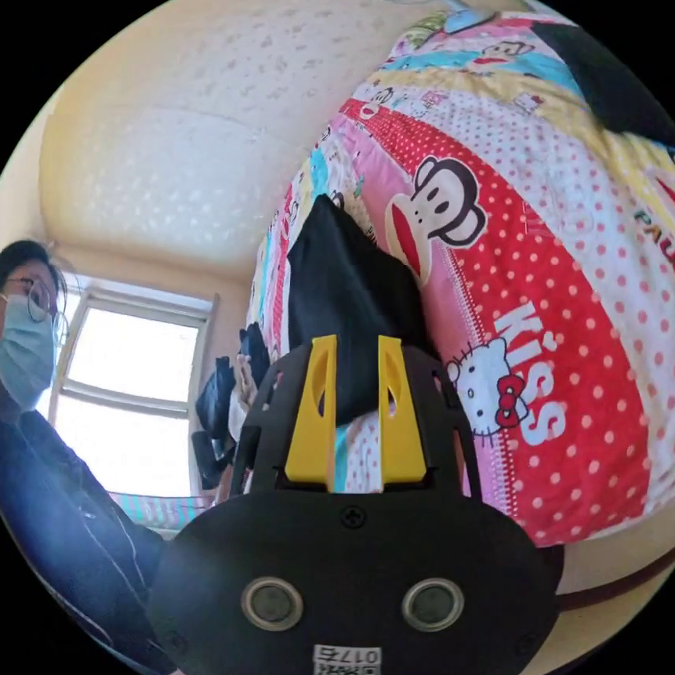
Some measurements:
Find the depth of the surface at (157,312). ~1.329 m
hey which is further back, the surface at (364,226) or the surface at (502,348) the surface at (364,226)
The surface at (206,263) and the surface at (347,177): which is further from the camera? the surface at (206,263)
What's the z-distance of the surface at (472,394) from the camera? ~0.135 m
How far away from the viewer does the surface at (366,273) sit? ~0.233 m
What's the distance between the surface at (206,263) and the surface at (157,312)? ~0.510 m
